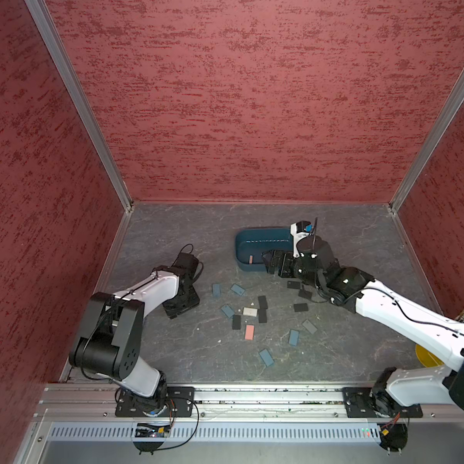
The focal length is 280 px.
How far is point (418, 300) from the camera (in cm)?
95.0
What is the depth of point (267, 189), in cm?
120.0
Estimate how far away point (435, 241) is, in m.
1.014
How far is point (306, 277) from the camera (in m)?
0.644
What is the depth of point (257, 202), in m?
1.269
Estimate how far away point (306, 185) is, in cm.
118.6
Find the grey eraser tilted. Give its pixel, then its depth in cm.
(306, 324), 89.1 cm
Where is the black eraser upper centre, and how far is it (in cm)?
(262, 299), 94.8 cm
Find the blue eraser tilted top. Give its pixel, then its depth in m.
(237, 289), 0.969 m
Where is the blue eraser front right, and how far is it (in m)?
(294, 335), 0.866 m
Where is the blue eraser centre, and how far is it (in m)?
(227, 311), 0.917 m
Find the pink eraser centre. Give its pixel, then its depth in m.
(249, 329), 0.881 m
